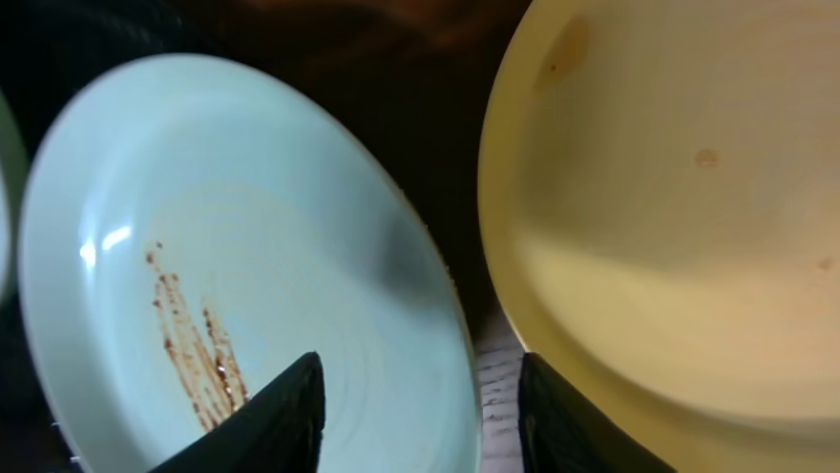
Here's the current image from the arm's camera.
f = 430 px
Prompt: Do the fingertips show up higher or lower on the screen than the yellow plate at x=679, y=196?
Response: lower

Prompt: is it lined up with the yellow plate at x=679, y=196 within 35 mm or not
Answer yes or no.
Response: no

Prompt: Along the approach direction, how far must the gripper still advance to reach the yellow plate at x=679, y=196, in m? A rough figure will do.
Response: 0.06 m

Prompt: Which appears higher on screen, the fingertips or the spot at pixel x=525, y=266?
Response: the spot at pixel x=525, y=266

